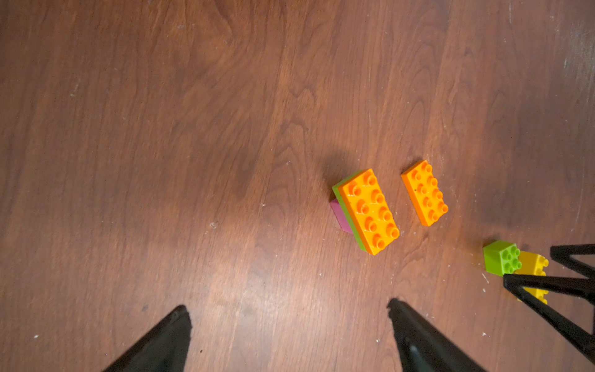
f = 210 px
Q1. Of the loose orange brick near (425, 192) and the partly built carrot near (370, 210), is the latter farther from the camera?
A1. nope

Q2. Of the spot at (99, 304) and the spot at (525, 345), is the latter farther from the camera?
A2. yep

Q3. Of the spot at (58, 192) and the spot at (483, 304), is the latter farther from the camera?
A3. yep

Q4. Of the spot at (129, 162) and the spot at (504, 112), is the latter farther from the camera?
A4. yep

